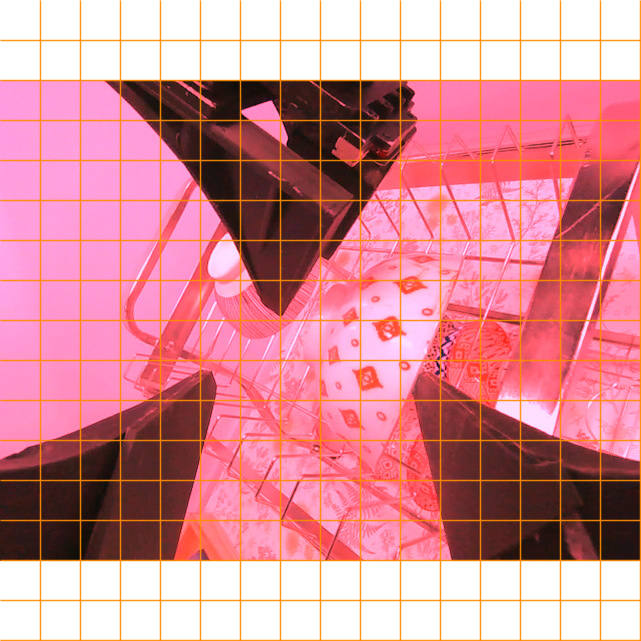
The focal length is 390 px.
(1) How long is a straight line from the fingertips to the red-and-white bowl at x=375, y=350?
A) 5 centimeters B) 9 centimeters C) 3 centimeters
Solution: C) 3 centimeters
